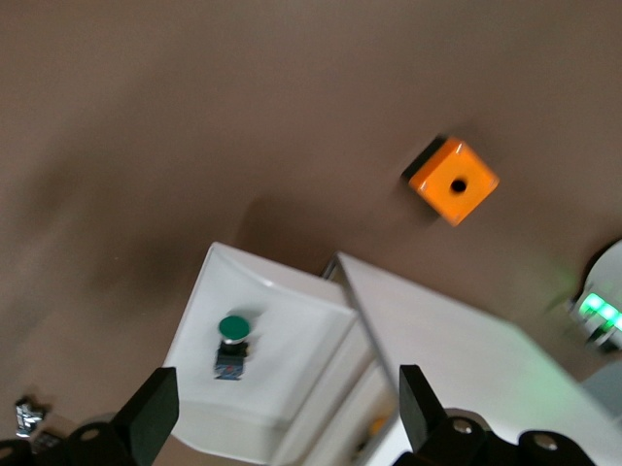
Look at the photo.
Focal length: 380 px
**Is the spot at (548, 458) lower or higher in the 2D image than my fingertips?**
In the 2D image, the spot at (548, 458) appears lower than the fingertips.

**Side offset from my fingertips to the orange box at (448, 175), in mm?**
175 millimeters to the right or so.

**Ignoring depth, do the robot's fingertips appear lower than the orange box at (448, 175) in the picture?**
Yes.

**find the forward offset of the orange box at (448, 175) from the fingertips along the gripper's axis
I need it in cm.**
About 29.6 centimeters.

